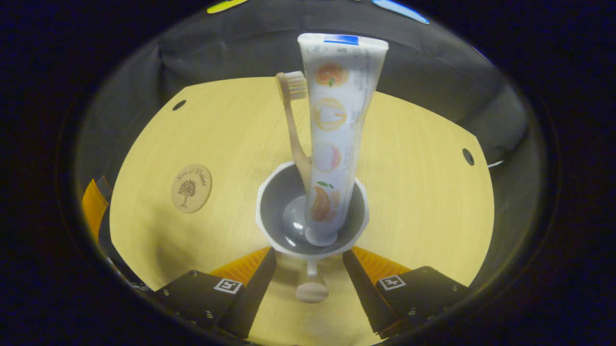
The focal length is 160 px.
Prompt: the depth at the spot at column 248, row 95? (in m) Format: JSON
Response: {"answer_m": 0.301}

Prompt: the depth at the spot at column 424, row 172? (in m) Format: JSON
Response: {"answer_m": 0.215}

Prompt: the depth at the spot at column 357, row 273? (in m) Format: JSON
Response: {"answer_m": 0.095}

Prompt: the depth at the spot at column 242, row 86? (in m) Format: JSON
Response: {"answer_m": 0.325}

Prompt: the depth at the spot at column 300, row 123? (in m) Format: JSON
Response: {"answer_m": 0.258}

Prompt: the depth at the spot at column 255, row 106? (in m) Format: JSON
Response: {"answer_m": 0.280}

